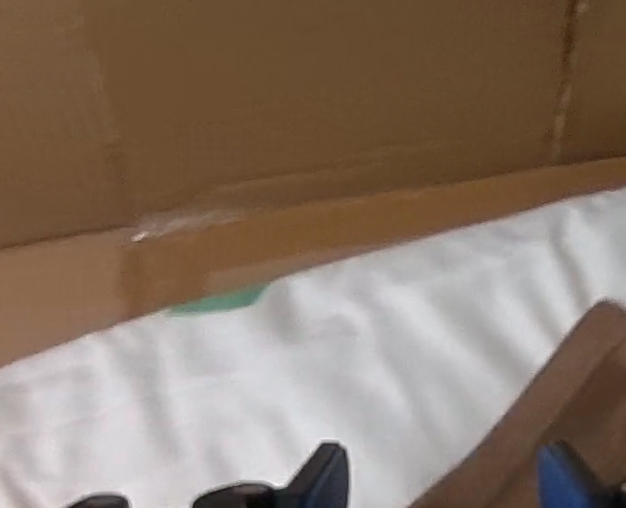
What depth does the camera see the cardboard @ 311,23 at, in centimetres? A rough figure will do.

27

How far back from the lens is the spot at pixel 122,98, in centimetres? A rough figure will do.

28

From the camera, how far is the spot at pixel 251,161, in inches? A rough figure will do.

12

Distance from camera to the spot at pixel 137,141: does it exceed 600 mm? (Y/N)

N

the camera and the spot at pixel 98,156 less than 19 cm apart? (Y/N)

N

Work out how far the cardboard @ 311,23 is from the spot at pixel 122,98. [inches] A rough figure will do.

3

